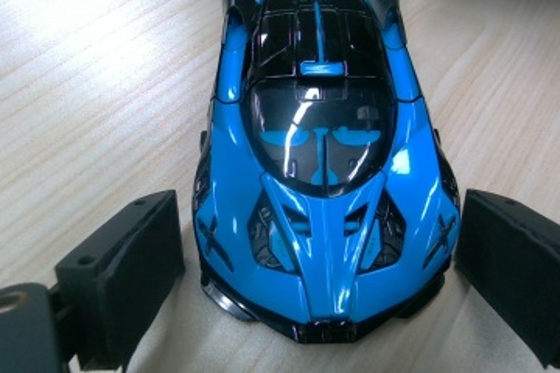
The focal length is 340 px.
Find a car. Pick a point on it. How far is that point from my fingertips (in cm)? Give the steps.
Where the fingertips would meet: at (315, 209), depth ≈ 11.4 cm
Car: at (325, 199), depth ≈ 7.8 cm
Forward = object depth − fingertip depth = 7.8 − 11.4 = -3.6 cm
Right of the fingertips ≈ -0.1 cm
Down from the fingertips ≈ -0.4 cm
Total distance = √(forward² + right² + down²) = √((-3.6)² + (-0.1)² + (-0.4)²) = 3.6 cm
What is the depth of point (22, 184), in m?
0.113
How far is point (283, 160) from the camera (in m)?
0.081
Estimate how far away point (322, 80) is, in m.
0.087
